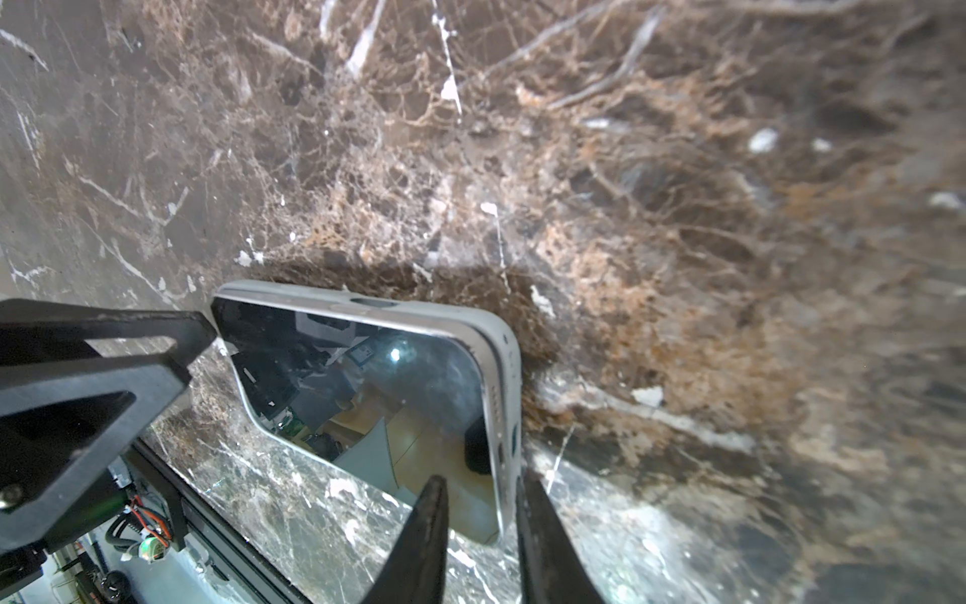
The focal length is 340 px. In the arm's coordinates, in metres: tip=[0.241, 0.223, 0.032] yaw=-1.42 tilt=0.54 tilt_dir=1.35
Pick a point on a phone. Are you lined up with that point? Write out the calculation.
Phone: at (380, 384)
Where the gripper would land: (490, 476)
Gap right in the picture: about -0.042 m
Gap up in the picture: about 0.017 m
Picture right, in the arm's axes = (cos(yaw), sin(yaw)) = (cos(-1.42), sin(-1.42)) = (0.150, -0.989)
Picture up, in the arm's axes = (-sin(yaw), cos(yaw)) = (0.989, 0.150)
Move = gap right * picture right + gap up * picture up = -0.042 * (0.150, -0.989) + 0.017 * (0.989, 0.150) = (0.011, 0.044) m
Goal = tip + move = (0.241, 0.223) + (0.011, 0.044) = (0.252, 0.267) m
Length of the move = sqrt(0.011^2 + 0.044^2) = 0.045 m
Lined up (within 0.02 m)? 0.045 >= 0.02, so no
